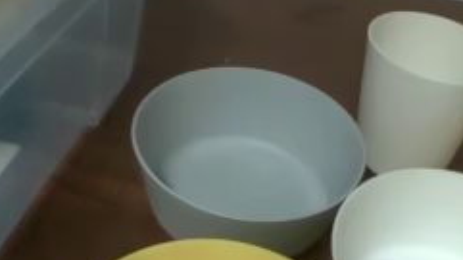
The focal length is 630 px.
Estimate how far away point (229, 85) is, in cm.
36.9
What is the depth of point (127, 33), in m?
0.382
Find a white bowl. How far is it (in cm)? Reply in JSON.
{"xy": [456, 259], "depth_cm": 31.8}
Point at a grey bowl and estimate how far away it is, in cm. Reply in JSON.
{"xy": [246, 141], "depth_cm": 38.1}
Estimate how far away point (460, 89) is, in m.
0.318
